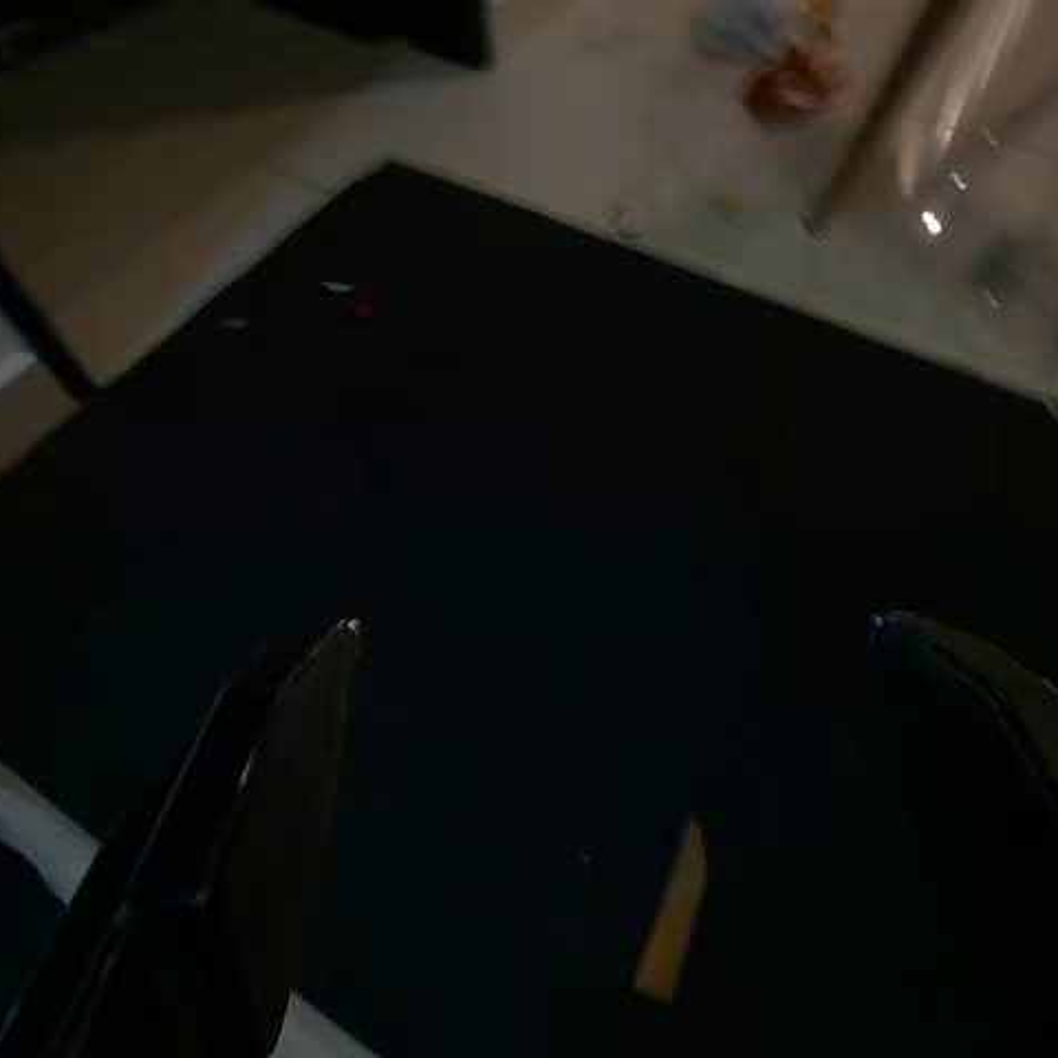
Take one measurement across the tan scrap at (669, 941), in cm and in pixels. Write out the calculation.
Real size ≈ 12.8 cm
Endpoints: (650, 998), (704, 839)
Size in pixels = sqrt((704 - 650)^2 + (998 - 839)^2) = 168 px
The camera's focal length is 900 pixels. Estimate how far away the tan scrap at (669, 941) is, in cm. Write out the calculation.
Depth = focal length * real size / size in pixels = 900 * 12.8 / 168 = 68.6 cm
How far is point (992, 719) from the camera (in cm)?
8.3
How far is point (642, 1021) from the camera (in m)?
0.692
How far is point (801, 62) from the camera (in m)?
1.296
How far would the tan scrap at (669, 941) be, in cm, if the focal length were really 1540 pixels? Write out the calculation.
Depth = focal length * real size / size in pixels = 1540 * 12.8 / 168 = 117.3 cm
